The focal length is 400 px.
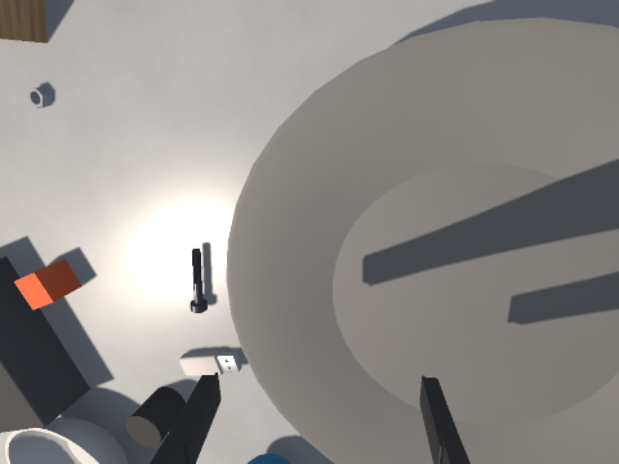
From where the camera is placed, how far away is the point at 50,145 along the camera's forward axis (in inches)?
9.47

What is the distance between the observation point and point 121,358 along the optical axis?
287 millimetres

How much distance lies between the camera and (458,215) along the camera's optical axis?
17.3 centimetres

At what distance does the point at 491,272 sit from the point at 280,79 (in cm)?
13.1

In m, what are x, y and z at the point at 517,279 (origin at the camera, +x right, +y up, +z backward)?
(0.095, -0.021, -0.173)

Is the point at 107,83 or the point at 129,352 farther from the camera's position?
the point at 129,352

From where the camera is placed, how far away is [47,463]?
337 millimetres

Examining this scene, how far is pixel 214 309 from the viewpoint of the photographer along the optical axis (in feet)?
0.80

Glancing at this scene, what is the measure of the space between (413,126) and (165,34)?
12.6 centimetres

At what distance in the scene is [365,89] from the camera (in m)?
0.15

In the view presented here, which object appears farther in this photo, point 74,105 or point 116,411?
point 116,411

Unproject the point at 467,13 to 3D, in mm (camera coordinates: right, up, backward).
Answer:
(62, 85, -149)

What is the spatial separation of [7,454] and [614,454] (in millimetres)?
399

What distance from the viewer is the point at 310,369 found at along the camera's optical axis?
0.22 meters

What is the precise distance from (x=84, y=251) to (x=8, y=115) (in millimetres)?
88

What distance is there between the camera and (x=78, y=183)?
244 mm

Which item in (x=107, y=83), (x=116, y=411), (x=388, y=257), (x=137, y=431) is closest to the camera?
(x=388, y=257)
